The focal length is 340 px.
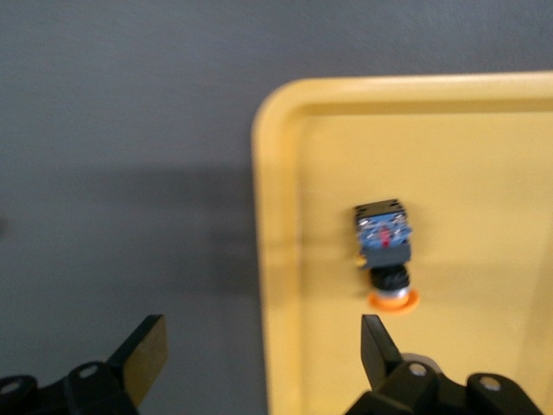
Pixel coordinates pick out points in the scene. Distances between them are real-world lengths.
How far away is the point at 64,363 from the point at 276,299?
251 millimetres

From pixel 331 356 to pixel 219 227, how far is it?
0.496ft

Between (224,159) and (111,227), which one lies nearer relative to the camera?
(224,159)

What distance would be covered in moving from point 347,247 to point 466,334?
126 mm

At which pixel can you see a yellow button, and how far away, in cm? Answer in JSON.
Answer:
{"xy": [386, 251], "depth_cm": 22.6}

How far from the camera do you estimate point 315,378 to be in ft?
1.000

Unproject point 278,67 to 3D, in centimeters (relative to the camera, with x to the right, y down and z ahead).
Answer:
(0.0, -9.7, 22.8)

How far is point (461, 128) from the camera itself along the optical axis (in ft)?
0.739

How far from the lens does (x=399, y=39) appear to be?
215mm

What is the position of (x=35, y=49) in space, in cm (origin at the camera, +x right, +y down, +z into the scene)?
(-17.9, -11.7, 24.3)

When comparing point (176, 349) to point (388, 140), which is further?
point (176, 349)

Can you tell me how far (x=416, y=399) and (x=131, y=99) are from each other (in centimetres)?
25.2

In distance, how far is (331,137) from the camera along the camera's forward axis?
235 millimetres

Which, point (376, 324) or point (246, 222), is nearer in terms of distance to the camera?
point (376, 324)

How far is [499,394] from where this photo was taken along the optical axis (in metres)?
0.091

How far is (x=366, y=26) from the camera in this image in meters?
0.214

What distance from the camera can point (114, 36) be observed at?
234 mm

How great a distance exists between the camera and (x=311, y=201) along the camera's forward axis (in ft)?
0.827
